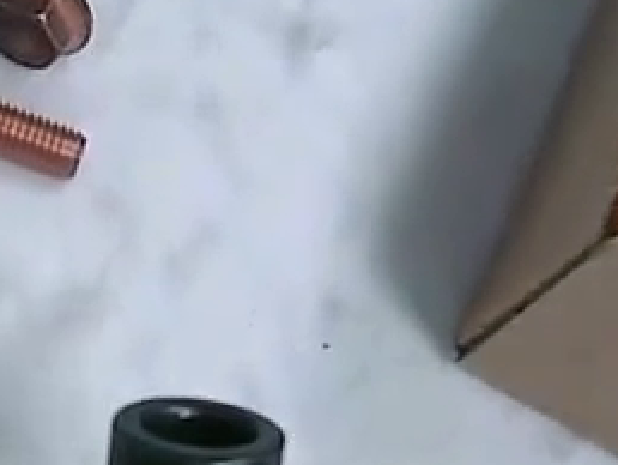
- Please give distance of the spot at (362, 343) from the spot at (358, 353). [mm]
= 2
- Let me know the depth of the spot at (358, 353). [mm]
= 190
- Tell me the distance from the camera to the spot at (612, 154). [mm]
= 172
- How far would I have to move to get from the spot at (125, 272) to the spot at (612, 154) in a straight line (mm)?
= 81
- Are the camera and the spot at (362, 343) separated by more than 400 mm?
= nope
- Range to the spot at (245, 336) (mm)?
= 186
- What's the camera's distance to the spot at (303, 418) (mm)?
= 182
